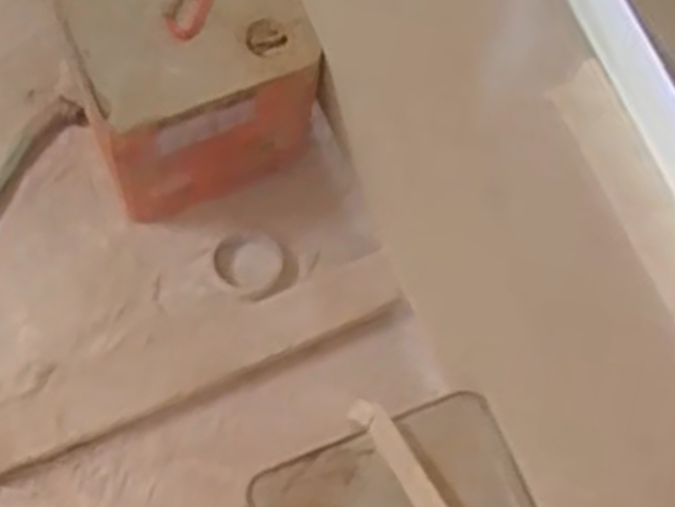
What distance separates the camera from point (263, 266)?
1.245m

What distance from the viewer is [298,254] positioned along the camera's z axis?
1252 millimetres

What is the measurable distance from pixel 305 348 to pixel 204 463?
0.566 feet

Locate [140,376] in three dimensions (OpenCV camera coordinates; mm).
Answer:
(-223, 139, 1183)

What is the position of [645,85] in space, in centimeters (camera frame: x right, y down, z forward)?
(11.1, -6.1, 40.3)

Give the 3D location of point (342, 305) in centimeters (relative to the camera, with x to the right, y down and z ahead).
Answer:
(0.4, 6.0, 122.3)

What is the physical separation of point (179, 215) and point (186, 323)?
133 millimetres

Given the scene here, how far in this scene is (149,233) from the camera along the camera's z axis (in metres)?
1.258

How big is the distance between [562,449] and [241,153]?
1.593ft

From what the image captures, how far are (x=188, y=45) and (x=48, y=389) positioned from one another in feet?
1.366

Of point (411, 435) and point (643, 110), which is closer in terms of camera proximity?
point (643, 110)

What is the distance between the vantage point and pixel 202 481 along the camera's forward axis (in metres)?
1.168

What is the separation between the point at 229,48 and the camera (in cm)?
107.7

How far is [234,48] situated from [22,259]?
373 mm

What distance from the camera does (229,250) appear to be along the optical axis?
49.30 inches

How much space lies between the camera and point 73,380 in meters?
1.174

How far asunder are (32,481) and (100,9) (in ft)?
1.674

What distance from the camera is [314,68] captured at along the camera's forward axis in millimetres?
1090

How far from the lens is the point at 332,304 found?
1224mm
